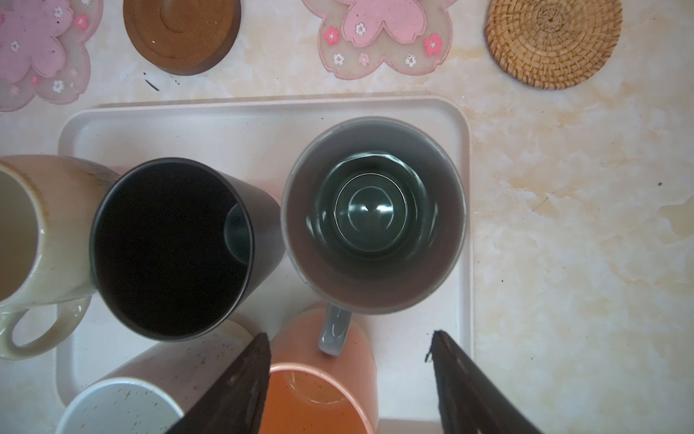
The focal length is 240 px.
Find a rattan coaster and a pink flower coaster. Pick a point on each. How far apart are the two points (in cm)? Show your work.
Rattan coaster: at (550, 39), depth ≈ 20.5 cm
Pink flower coaster: at (369, 32), depth ≈ 22.0 cm
Gap across the image ≈ 15.3 cm
Depth gap = 22.0 − 20.5 = 1.5 cm
Distance = √(gap across the image² + depth gap²) = √(15.3² + 1.5²) = 15.4 cm
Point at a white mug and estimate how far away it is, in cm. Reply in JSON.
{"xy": [179, 374], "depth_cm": 14.5}
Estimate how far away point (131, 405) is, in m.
0.173
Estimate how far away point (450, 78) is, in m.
0.215
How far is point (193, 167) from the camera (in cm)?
12.7
